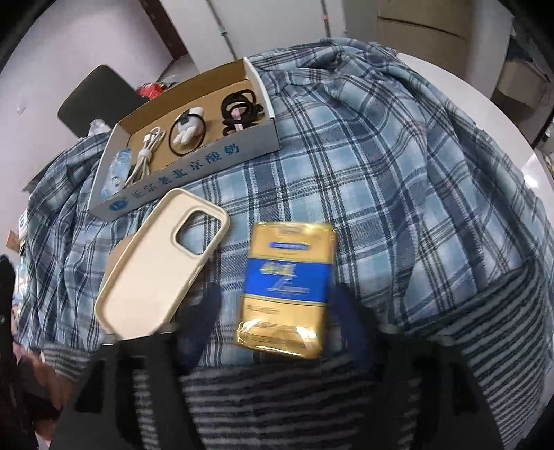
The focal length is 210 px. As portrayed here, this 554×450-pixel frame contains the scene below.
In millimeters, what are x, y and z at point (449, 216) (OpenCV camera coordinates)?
(145, -13, 134)

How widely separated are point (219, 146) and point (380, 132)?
15.2 cm

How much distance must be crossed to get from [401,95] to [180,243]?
0.25m

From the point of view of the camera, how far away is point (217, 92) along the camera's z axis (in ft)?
0.87

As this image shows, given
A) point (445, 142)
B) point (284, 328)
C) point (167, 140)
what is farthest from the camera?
point (167, 140)

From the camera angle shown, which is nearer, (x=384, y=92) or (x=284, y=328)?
(x=284, y=328)

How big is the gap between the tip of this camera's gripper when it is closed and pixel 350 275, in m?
0.05

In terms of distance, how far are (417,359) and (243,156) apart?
7.75 inches

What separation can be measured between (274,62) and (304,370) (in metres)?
0.38

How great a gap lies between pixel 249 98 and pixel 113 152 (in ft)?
0.73

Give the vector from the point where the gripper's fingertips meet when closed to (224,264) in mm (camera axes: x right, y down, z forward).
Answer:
(-42, -10, 36)

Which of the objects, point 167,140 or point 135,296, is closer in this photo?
point 135,296

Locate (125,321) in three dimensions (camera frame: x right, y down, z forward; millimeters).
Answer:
(-125, 75, 133)

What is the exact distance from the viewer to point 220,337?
14.2 centimetres

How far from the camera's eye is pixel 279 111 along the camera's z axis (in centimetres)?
22.0

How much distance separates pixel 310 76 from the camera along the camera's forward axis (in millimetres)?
233

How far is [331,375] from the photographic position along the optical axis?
0.10m

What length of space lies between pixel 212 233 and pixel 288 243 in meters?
0.08

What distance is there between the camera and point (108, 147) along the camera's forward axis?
0.760ft

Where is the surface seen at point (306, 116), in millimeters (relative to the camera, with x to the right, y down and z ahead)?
(33, -125, 207)

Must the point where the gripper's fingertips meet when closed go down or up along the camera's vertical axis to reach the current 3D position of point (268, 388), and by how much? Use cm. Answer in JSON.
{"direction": "down", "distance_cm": 5.6}

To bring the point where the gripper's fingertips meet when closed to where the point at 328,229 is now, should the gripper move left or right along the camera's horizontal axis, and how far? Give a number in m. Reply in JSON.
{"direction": "right", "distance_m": 0.030}

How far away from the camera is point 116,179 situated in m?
0.20

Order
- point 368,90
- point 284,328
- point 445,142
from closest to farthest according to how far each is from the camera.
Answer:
1. point 284,328
2. point 445,142
3. point 368,90

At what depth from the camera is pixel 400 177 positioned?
0.462ft

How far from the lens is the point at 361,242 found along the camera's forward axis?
0.15m

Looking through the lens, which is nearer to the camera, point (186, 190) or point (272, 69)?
point (186, 190)
